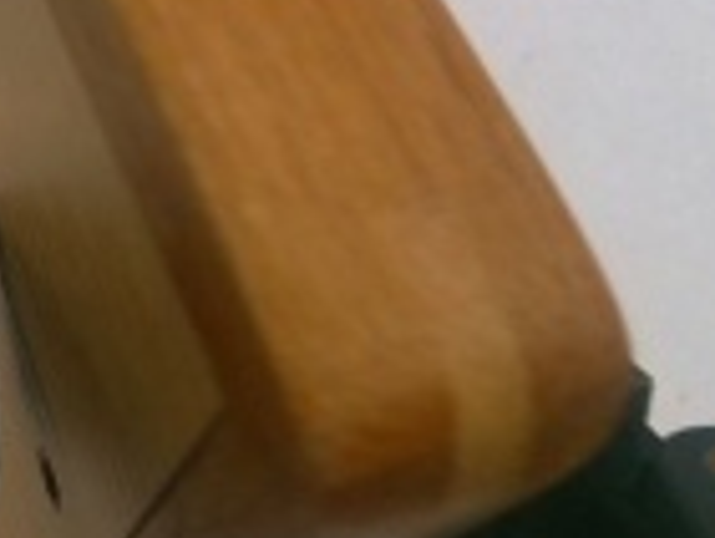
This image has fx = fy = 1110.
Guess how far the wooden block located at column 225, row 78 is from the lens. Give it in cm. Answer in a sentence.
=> From the viewpoint of this photo, the wooden block located at column 225, row 78 is 6.3 cm away.
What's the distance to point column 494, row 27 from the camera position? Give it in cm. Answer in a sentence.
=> From the look of it, point column 494, row 27 is 24.1 cm from the camera.
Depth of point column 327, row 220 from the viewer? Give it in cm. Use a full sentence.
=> The distance between the camera and point column 327, row 220 comes out to 6.2 cm.
